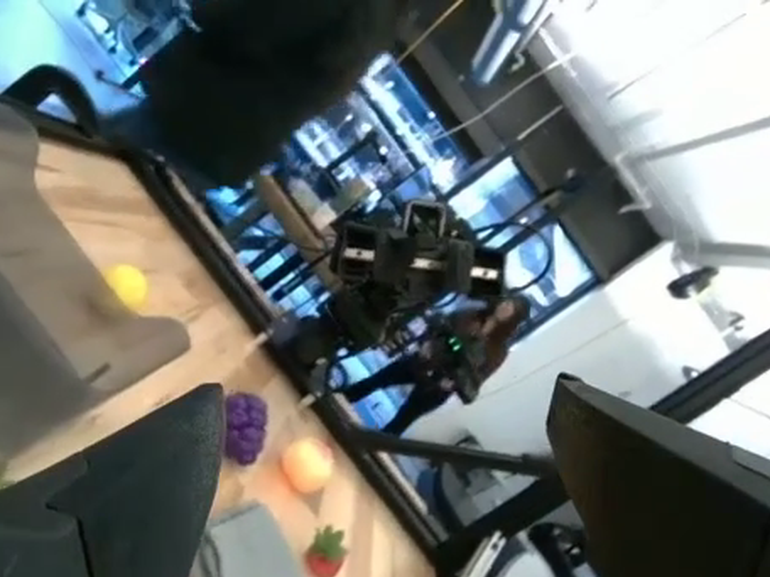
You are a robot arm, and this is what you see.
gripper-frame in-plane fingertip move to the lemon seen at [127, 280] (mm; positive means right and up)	(-179, -75)
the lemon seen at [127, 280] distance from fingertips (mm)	383
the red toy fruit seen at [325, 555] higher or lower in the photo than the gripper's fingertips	lower
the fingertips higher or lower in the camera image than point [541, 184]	lower
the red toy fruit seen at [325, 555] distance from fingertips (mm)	418
